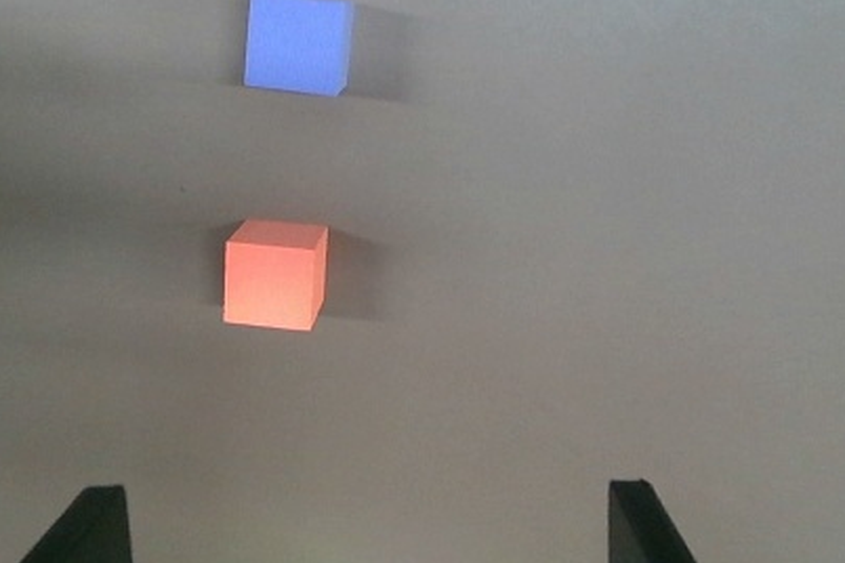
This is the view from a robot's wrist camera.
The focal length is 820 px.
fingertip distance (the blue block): 397 mm.
